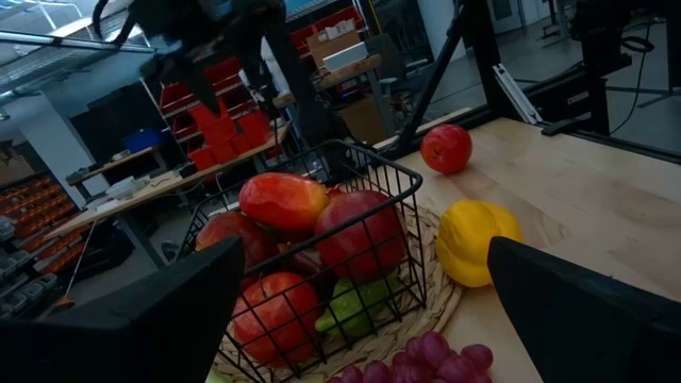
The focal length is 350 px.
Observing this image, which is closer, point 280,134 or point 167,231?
point 280,134

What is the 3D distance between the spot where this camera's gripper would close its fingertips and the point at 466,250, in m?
0.22

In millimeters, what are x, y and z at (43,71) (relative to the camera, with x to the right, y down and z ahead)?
(-3840, -1578, 4361)

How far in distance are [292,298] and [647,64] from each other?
11.064 ft

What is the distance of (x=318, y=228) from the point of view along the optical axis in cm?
29.9

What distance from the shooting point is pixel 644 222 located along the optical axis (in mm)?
321

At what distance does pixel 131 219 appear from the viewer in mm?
2801

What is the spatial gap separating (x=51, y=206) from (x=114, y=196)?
230.6 cm

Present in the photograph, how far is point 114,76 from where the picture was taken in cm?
450.1

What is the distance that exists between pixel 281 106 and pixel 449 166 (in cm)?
193.4

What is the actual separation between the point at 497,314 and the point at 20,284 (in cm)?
475.6

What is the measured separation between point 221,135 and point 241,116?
174 mm

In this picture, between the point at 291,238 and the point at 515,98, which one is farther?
the point at 515,98

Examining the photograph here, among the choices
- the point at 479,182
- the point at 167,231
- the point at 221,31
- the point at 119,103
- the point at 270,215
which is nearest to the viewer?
the point at 270,215

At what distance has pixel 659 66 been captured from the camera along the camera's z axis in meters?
2.48

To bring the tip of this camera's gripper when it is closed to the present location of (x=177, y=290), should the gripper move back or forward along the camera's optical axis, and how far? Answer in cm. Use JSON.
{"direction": "back", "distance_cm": 4.1}

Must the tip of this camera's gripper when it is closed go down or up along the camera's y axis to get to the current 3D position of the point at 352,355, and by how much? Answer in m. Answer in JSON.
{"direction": "down", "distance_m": 0.122}

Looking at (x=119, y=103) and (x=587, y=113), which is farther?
(x=119, y=103)

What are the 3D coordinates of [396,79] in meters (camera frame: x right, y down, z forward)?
(0.564, -1.230, 3.651)

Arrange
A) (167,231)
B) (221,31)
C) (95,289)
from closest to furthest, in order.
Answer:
1. (221,31)
2. (95,289)
3. (167,231)

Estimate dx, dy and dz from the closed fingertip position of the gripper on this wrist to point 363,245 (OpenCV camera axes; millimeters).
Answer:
(6, 22, 175)

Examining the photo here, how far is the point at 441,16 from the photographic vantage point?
451.5 centimetres

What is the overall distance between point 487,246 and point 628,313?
24.5 cm

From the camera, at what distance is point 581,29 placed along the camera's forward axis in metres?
0.73

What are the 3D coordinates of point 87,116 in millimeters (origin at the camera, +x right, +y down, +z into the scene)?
(-3287, -1012, 4386)

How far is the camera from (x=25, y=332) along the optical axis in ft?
0.13

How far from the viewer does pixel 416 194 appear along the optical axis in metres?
0.56
